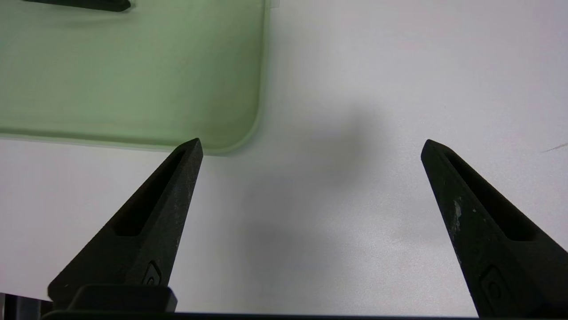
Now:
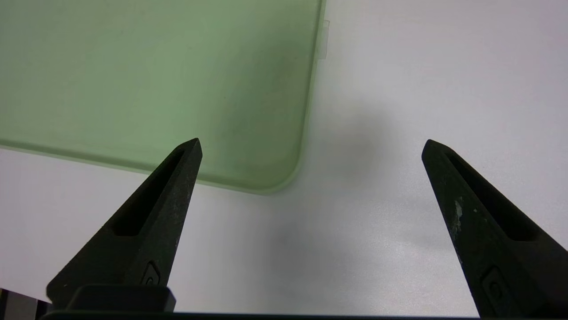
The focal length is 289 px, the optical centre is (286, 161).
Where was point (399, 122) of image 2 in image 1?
[358, 68]
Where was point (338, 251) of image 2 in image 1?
[307, 206]
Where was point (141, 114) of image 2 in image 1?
[89, 83]
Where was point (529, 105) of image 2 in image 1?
[485, 40]
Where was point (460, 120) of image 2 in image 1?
[419, 61]
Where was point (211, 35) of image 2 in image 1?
out of view
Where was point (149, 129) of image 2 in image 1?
[100, 99]
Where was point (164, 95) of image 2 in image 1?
[112, 61]
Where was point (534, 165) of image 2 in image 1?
[493, 100]
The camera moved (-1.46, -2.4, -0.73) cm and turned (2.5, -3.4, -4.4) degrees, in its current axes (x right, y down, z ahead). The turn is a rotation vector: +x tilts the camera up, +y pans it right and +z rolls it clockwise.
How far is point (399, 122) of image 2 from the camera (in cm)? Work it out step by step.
Same point in image 1: (358, 68)
Lens distortion: small
Without the rotation = (358, 68) rotated by (-2.5, 3.4, 4.4) degrees = (382, 87)
Shift in y = 87 − 122 = -35 px
Pixels from centre = 87 − 161 = -74 px
Depth = (focal length × move down − pixels from centre × move ahead) ÷ shift = (289 × (-2.4) − (-74) × (-0.73)) ÷ (-35) = (-693.6 − 54.02) ÷ (-35) = -747.62 ÷ (-35) = 21.4 cm
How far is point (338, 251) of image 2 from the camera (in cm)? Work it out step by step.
Same point in image 1: (307, 206)
Lens distortion: small
Without the rotation = (307, 206) rotated by (-2.5, 3.4, 4.4) degrees = (320, 221)
Shift in y = 221 − 251 = -30 px
Pixels from centre = 221 − 161 = 60 px
Depth = (focal length × move down − pixels from centre × move ahead) ÷ shift = (289 × (-2.4) − 60 × (-0.73)) ÷ (-30) = (-693.6 − (-43.8)) ÷ (-30) = -649.8 ÷ (-30) = 21.7 cm
